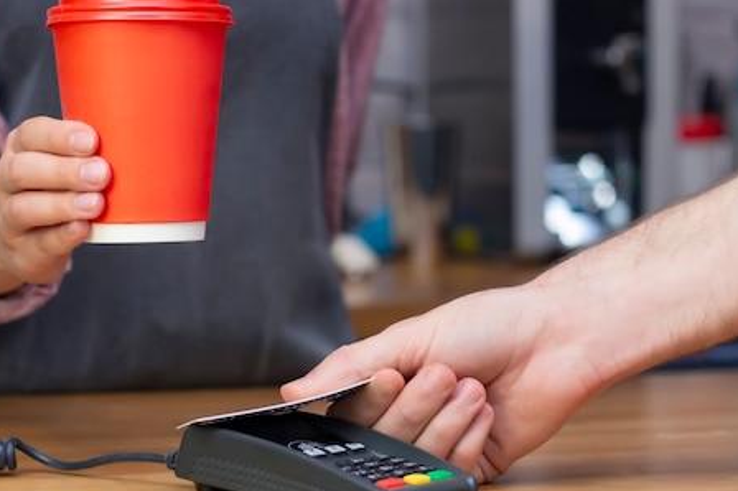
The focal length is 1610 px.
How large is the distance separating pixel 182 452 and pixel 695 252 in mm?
317

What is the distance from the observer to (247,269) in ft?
4.69

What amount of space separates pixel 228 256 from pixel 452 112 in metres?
1.43

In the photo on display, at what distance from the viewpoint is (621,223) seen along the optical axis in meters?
2.53

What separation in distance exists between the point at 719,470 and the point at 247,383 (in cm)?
57

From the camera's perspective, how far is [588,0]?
8.18ft

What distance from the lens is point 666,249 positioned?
3.12ft

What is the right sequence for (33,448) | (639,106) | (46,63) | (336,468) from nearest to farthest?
(336,468) < (33,448) < (46,63) < (639,106)

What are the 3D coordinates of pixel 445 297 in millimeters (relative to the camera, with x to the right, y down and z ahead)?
(96, 65, 2035)

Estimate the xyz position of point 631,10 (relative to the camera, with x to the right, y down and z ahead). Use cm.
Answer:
(41, -36, 251)

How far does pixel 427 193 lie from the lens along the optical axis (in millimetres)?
2592

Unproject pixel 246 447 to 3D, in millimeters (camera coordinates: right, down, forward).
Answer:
(-65, 106, 847)

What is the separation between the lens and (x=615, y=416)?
119 cm

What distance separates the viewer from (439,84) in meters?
2.86

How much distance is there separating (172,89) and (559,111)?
1.69 metres

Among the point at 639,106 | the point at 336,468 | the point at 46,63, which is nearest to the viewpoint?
the point at 336,468

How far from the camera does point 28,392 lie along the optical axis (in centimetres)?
138

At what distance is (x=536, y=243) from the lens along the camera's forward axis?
2497mm

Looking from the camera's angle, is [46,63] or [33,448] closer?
[33,448]

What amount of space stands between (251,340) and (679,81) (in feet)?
5.89

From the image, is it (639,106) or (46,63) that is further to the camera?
(639,106)

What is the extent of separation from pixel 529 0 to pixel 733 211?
5.18ft

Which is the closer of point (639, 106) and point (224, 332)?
point (224, 332)
